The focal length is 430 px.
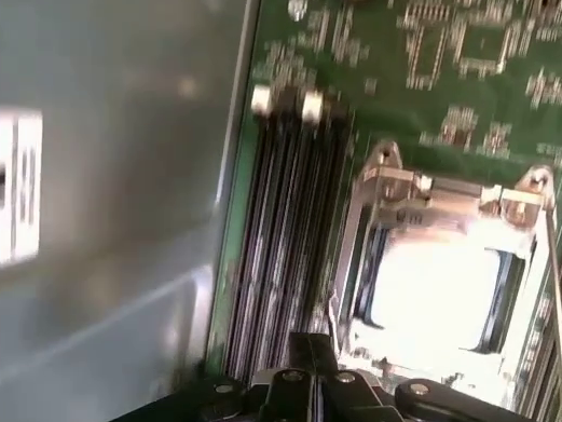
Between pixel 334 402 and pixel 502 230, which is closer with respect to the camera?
pixel 334 402

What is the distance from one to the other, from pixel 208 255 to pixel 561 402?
151 millimetres

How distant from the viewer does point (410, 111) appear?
16.6 centimetres

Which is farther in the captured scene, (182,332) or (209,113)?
(182,332)

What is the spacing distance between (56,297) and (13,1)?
65mm

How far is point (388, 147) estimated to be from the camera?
0.17 m

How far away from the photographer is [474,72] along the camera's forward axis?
0.519ft

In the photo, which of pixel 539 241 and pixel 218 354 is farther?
pixel 218 354

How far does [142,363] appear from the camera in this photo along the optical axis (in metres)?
0.16

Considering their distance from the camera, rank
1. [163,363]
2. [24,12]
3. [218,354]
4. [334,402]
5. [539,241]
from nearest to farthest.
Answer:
[24,12]
[334,402]
[539,241]
[163,363]
[218,354]

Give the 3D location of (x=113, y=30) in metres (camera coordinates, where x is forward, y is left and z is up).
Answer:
(0.103, 0.041, 0.044)

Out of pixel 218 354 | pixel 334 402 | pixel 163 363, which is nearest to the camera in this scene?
pixel 334 402

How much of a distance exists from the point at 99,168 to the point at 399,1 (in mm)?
127

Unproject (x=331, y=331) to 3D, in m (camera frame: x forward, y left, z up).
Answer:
(0.180, -0.021, -0.051)

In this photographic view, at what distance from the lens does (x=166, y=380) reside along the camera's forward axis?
0.597 feet

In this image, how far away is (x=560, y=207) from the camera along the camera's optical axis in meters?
0.15

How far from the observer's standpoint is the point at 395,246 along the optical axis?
0.17 meters

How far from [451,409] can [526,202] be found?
0.09 metres

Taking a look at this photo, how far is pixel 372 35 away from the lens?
16.6cm

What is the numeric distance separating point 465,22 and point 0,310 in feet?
0.56

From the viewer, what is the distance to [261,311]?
190 millimetres

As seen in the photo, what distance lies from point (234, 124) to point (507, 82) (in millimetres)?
106

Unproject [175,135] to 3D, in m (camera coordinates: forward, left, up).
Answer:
(0.141, 0.035, 0.025)
